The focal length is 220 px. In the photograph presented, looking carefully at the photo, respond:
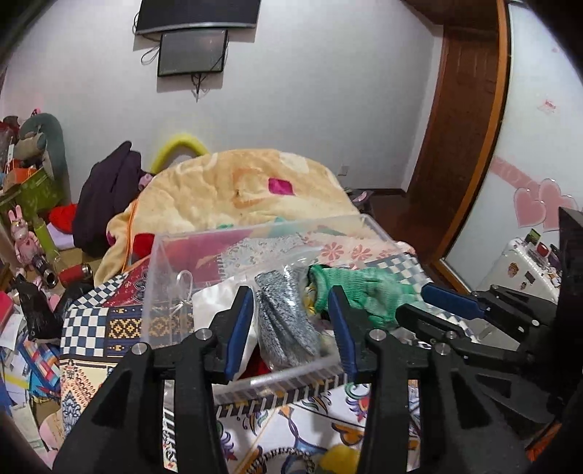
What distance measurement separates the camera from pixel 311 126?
1.513 meters

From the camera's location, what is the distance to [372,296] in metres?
0.175

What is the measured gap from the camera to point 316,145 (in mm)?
1624

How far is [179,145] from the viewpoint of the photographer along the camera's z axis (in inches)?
48.09

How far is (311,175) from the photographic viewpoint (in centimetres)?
79.8

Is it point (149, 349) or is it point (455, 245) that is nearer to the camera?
point (149, 349)

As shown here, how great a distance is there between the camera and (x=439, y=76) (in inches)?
55.84

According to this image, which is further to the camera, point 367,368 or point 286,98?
point 286,98

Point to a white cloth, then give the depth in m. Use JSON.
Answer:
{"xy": [215, 303], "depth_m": 0.189}

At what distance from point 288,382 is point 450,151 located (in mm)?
2244

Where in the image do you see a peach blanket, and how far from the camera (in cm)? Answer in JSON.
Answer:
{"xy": [241, 190], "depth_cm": 66.8}

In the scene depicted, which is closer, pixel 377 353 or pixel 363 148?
pixel 377 353

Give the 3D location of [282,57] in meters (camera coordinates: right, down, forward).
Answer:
(-0.062, -1.155, 1.117)

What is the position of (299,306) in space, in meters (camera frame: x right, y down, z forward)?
(0.005, 0.049, 0.148)

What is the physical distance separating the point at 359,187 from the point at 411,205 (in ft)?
2.121

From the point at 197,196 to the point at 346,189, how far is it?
46.24 inches

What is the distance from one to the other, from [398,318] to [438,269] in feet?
4.928

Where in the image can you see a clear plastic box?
[160, 277]

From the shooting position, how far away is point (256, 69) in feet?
3.676

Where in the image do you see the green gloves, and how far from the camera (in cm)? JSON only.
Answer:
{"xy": [361, 292], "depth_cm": 18.0}

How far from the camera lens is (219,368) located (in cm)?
6.6
